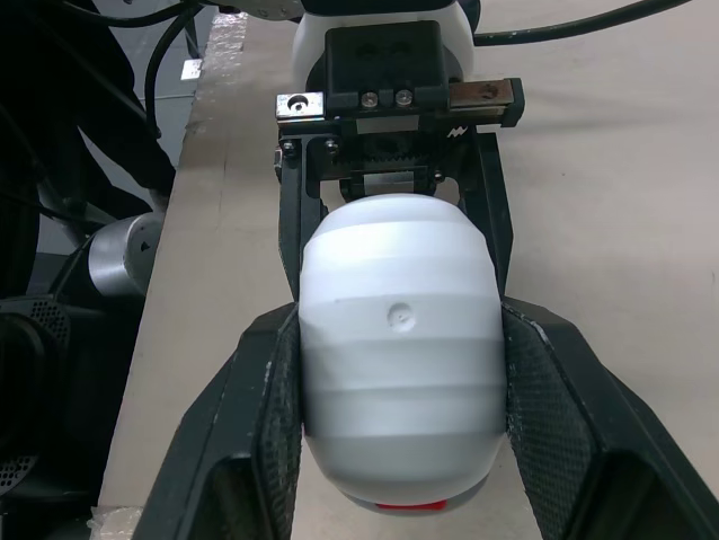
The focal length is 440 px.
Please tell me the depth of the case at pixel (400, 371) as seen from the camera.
7.9 cm

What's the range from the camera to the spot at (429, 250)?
8.6 cm

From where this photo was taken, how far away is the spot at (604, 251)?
19.2 cm

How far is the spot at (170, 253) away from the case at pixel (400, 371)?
18.1 cm

